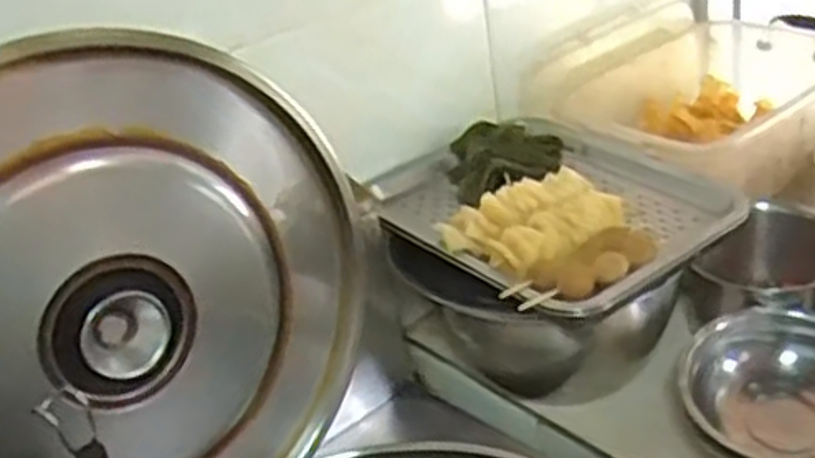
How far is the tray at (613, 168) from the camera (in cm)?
104.3
